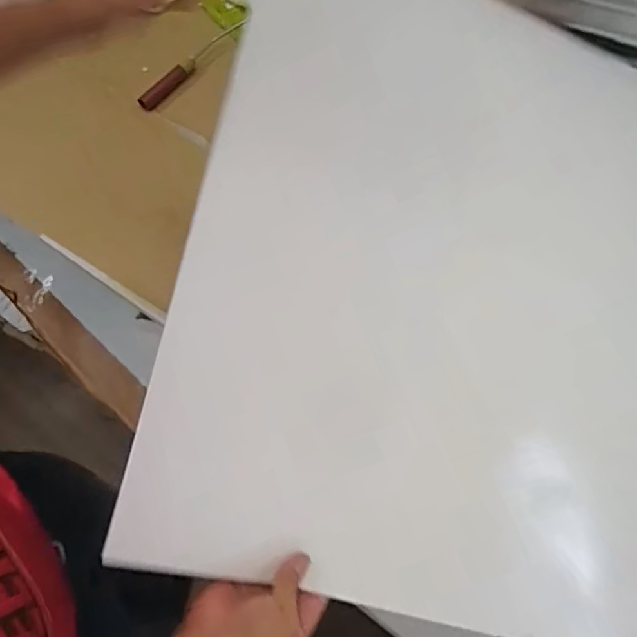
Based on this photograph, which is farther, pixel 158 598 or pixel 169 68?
pixel 169 68

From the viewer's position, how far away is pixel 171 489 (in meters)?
0.466

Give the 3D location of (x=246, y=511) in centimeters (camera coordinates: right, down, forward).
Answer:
(-7.0, 17.1, 49.0)

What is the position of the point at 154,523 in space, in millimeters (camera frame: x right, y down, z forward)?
(-142, 170, 452)

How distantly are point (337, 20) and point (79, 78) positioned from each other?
0.506m

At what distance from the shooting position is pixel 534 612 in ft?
1.607

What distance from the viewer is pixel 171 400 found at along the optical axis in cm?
47.1

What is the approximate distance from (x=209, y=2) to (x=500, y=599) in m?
0.963

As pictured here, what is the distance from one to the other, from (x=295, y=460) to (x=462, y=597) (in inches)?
6.80

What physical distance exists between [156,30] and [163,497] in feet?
2.641

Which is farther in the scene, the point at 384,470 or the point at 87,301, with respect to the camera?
the point at 87,301

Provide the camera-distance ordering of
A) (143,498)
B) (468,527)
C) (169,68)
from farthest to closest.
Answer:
(169,68) → (468,527) → (143,498)

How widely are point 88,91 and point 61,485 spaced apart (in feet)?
2.032

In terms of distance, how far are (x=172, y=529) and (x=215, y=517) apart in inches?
1.56

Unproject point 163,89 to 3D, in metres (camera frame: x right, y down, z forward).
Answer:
(-0.265, -0.391, 0.802)

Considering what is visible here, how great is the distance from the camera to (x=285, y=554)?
0.487m

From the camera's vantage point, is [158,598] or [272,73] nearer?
[272,73]

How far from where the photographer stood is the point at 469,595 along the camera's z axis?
0.479 metres

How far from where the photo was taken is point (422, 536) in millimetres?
497

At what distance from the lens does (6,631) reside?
321 millimetres

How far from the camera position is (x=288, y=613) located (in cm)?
44.5

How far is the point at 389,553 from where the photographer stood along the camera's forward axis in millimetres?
494

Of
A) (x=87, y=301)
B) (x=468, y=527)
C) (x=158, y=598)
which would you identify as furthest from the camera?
(x=87, y=301)
